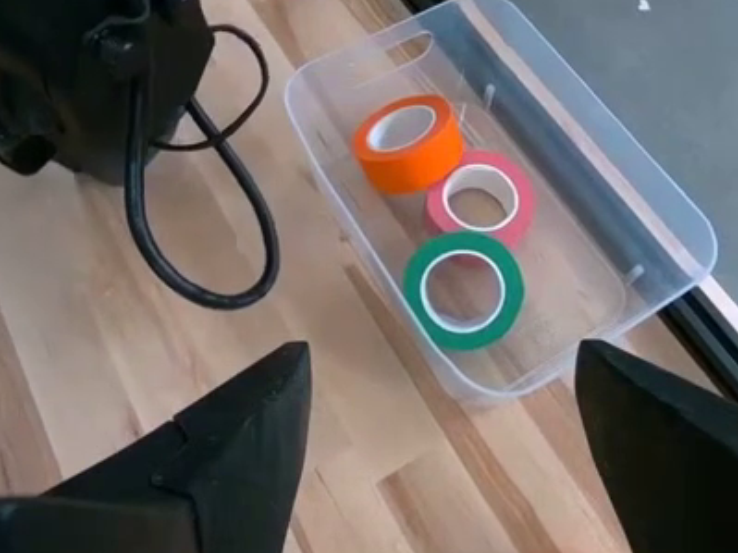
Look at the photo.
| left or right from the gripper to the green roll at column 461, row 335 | Right |
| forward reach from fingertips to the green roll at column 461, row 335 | 0.175m |
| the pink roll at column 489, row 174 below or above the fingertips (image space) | Above |
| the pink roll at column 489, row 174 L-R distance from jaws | Right: 0.043m |
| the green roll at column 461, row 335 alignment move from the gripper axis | Right: 0.022m, then down: 0.086m |
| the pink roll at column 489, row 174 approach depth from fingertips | 0.247m |
